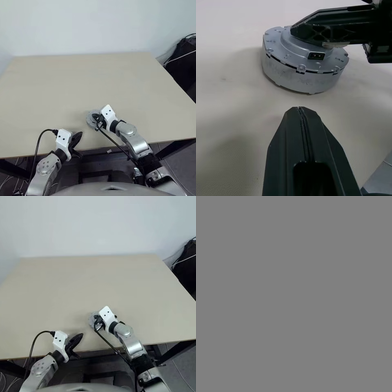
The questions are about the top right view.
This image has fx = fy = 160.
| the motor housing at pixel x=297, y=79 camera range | 0.16 meters |
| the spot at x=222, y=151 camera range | 0.11 meters |
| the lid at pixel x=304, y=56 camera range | 0.16 meters |
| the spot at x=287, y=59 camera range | 0.15 meters |
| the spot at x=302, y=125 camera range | 0.07 meters |
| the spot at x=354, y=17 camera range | 0.13 meters |
